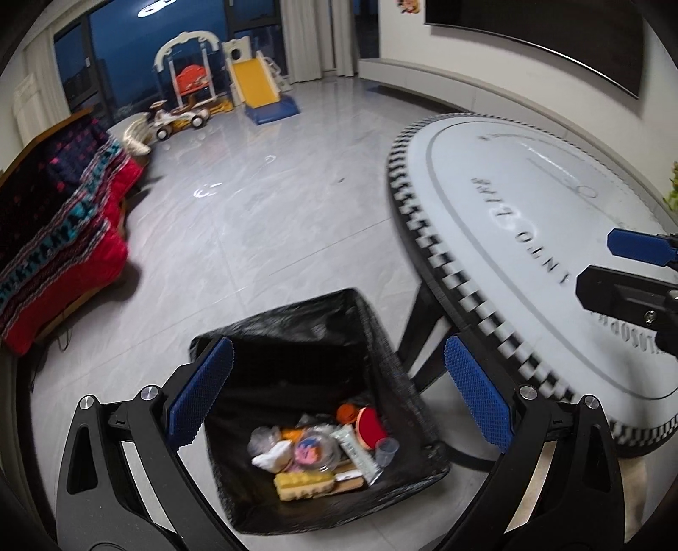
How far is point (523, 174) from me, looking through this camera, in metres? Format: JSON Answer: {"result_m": 0.323}
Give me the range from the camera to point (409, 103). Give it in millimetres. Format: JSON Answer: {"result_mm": 1919}
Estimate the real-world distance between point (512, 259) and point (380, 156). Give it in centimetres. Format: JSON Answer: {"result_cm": 114.2}
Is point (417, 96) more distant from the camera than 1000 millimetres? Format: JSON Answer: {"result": true}
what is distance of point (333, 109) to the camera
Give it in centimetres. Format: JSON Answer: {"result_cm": 180.8}
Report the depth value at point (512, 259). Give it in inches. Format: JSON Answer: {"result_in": 8.4}
